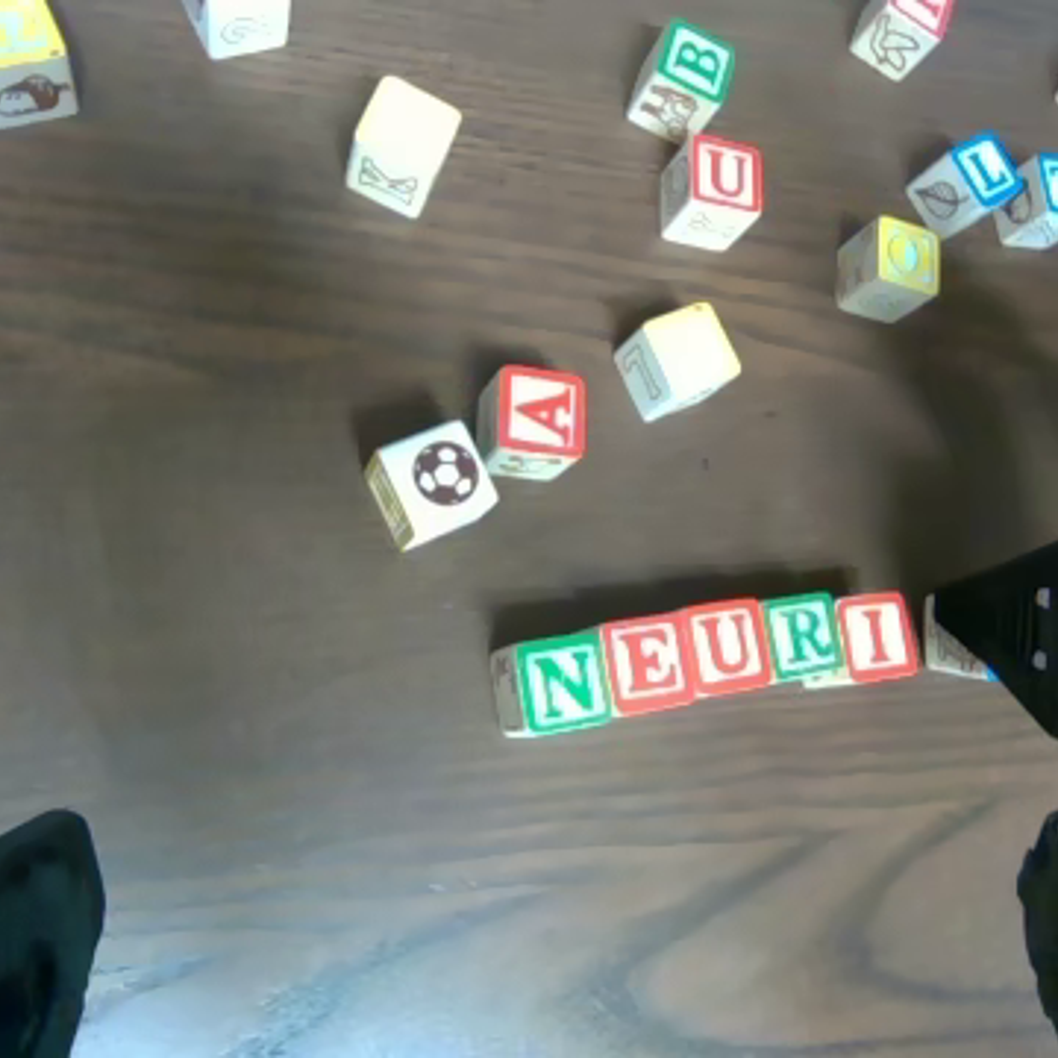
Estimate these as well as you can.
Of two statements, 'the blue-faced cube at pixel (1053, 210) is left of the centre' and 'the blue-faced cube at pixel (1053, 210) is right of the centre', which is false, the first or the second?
The first.

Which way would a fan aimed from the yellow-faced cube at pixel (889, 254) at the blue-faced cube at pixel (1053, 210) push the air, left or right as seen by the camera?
Right.

